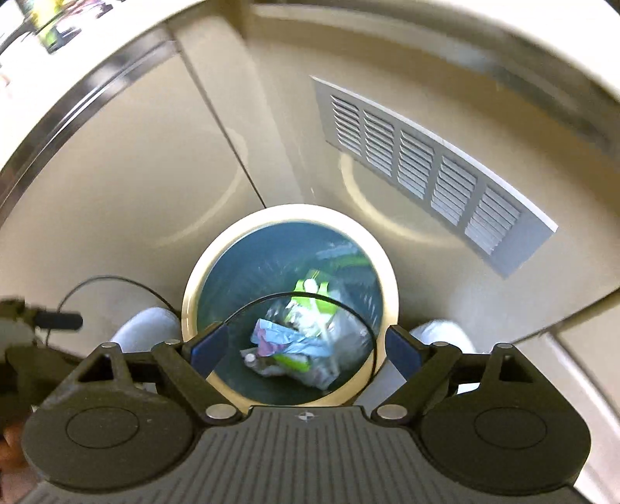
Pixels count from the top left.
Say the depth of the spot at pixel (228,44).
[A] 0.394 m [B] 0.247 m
B

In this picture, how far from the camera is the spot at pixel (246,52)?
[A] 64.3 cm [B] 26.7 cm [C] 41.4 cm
B

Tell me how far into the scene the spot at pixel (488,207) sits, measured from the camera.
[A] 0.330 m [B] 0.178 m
B

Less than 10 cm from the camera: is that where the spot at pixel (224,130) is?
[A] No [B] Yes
A

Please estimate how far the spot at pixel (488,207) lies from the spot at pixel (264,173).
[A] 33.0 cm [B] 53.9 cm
A

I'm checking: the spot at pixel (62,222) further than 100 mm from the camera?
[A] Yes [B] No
A

